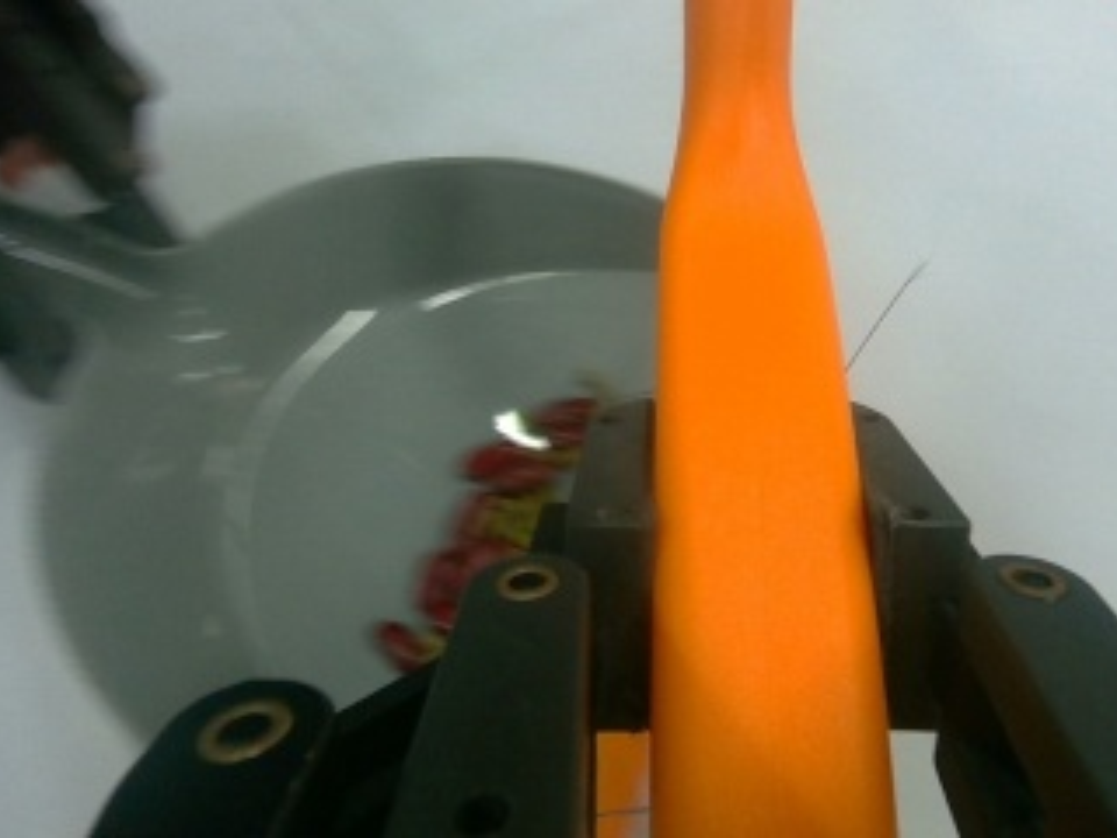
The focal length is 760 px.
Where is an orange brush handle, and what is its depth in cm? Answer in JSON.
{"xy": [766, 668], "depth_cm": 7.3}
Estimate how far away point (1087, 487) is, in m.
0.198
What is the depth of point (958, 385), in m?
0.216
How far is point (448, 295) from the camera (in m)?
0.239
